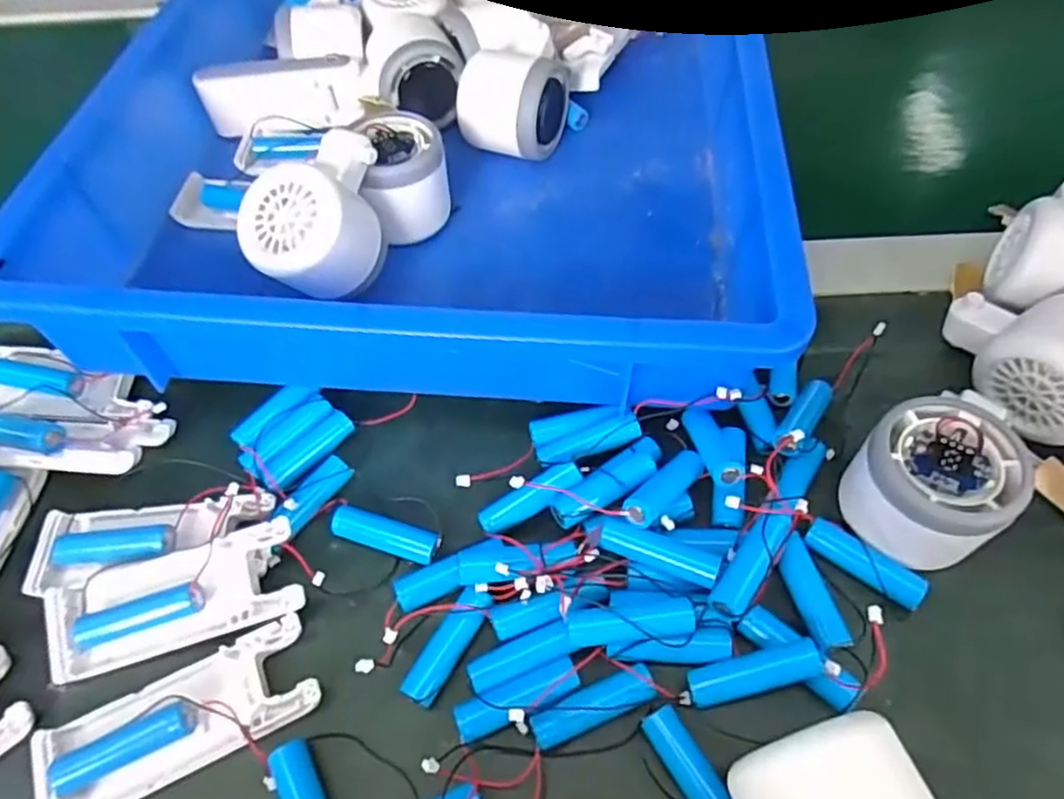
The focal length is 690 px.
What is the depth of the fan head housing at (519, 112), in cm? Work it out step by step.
Edges: (456, 104), (569, 104)
Real size: about 7.2 cm
Size in the image = 569 - 456 = 113 px
Distance = focal length * real size / size in the image = 690 * 7.2 / 113 = 44.0 cm
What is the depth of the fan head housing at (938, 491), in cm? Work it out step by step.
Edges: (847, 524), (1004, 412)
Real size: about 8.2 cm
Size in the image = sqrt((1004 - 847)^2 + (524 - 412)^2) = 193 px
Distance = focal length * real size / size in the image = 690 * 8.2 / 193 = 29.3 cm
